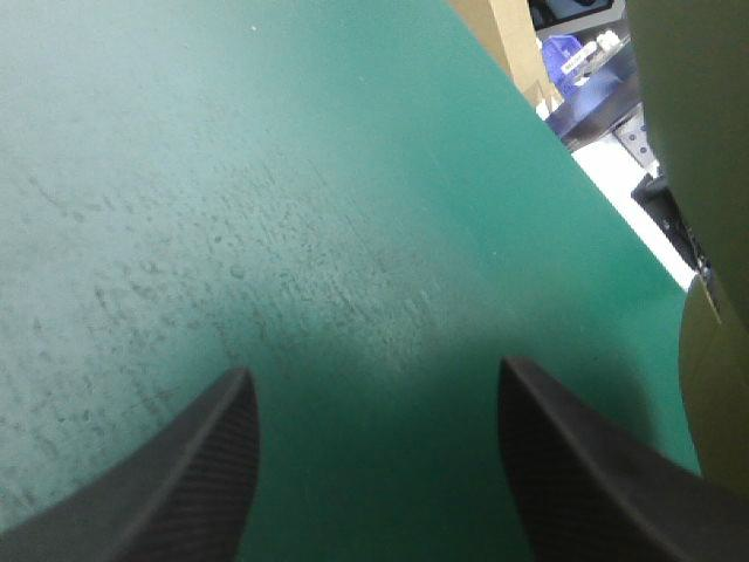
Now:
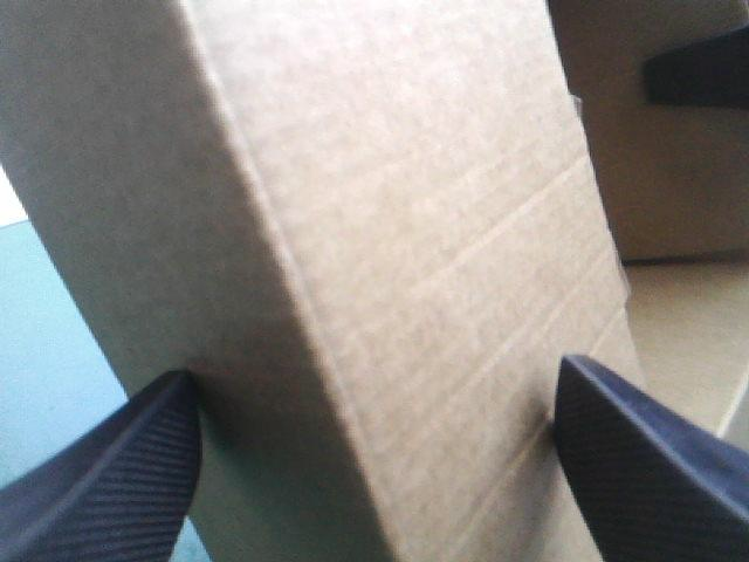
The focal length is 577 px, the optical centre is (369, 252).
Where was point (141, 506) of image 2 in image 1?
on the gripper
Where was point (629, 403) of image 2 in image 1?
on the gripper
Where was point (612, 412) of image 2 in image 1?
on the gripper
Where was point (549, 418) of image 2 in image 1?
on the gripper
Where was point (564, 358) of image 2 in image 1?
on the gripper
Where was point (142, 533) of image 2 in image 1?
on the gripper
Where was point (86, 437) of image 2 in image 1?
on the gripper
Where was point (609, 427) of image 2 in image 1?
on the gripper
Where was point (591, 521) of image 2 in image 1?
on the gripper
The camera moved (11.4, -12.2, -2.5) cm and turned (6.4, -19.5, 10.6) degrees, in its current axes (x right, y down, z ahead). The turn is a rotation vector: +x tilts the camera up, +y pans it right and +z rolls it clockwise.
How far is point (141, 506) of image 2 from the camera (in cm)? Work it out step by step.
Match in image 1: it moves with the camera, so can't triangulate
Estimated depth ≈ 9.2 cm
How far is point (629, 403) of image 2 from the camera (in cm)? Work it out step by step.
Match in image 1: it moves with the camera, so can't triangulate
Estimated depth ≈ 9.4 cm
